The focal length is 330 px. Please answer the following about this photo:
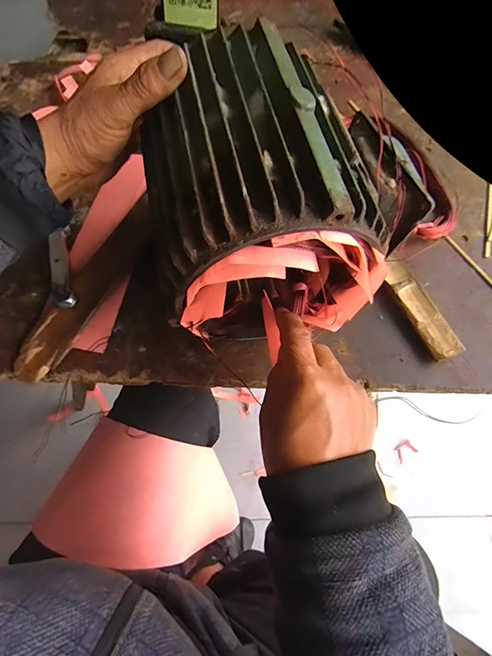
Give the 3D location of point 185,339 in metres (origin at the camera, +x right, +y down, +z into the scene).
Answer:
(-0.065, 0.013, 0.362)

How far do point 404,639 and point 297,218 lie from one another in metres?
0.247

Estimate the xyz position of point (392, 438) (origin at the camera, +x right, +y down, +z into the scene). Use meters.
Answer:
(0.404, 0.306, 0.903)

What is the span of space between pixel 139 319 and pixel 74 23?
22.70 inches

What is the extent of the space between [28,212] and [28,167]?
0.033 meters

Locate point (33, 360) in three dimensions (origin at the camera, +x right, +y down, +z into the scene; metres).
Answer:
(-0.216, 0.034, 0.338)

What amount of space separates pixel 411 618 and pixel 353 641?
36 millimetres

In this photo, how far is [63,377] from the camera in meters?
0.348

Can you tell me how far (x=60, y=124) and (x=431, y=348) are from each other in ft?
1.280

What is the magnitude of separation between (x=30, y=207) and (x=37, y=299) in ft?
0.474

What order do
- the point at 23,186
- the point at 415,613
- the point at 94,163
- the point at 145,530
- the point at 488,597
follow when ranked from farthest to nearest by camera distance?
the point at 488,597
the point at 145,530
the point at 94,163
the point at 23,186
the point at 415,613

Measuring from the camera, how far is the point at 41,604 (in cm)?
19.4

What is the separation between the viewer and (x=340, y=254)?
22.2 cm

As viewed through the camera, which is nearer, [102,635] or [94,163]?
[102,635]

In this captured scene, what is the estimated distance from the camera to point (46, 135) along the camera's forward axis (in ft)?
0.869

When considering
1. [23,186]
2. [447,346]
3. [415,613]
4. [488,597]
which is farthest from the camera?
[488,597]

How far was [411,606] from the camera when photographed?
0.615 feet

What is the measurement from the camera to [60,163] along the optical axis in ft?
0.904

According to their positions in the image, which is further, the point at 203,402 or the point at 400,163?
the point at 203,402

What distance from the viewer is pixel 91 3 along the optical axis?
1.909 feet

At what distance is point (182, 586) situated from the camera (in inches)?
13.71

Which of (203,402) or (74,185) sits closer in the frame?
(74,185)

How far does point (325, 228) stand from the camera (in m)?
0.203
